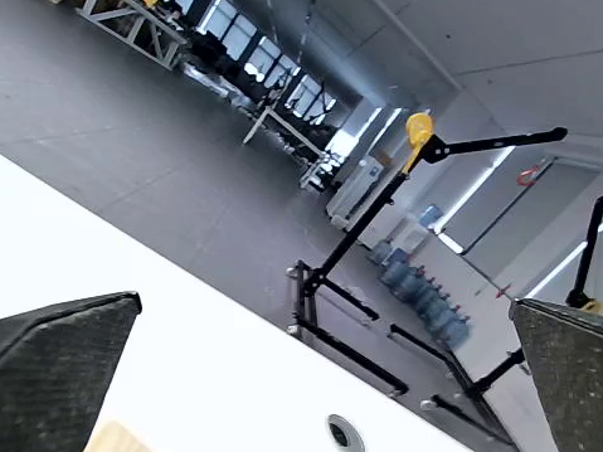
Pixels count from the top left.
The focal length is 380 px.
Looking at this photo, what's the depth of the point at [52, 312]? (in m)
0.073 metres.
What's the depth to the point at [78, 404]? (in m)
0.075 metres.
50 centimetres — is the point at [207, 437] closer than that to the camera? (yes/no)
Yes.
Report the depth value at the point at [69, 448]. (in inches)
2.9 inches.
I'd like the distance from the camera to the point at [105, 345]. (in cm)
8.4 centimetres.
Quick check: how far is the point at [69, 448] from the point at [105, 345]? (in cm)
2.0 centimetres.
